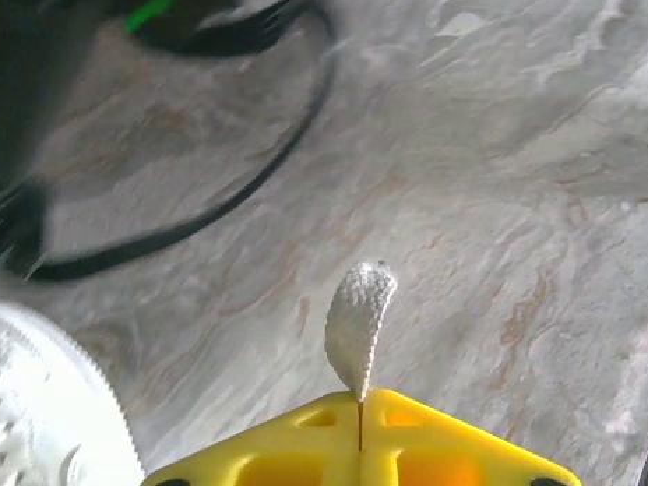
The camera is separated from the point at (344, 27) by 397 millimeters.
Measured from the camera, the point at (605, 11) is 377 millimeters away.
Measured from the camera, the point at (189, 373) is 321 millimeters away.
